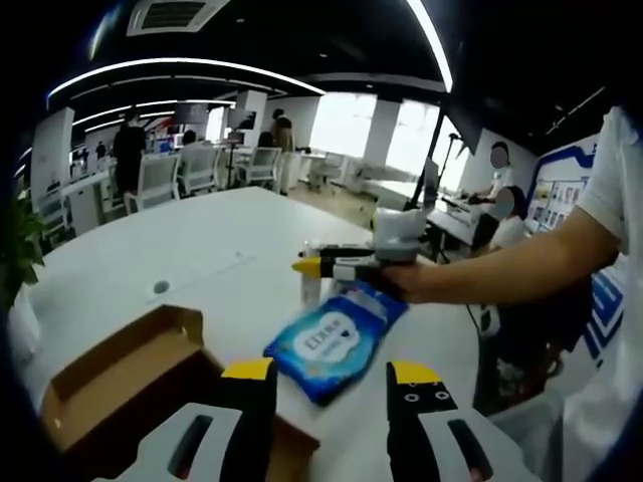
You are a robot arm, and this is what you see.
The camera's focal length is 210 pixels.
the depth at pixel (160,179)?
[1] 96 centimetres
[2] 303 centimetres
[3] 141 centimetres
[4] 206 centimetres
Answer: 3
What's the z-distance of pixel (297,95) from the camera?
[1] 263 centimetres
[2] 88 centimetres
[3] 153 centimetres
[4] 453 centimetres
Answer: 4
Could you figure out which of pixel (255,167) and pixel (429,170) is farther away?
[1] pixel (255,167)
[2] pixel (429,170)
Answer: 1
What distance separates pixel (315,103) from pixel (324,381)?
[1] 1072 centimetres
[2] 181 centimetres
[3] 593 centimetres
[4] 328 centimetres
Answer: 3
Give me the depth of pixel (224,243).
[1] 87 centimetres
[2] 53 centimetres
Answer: 2
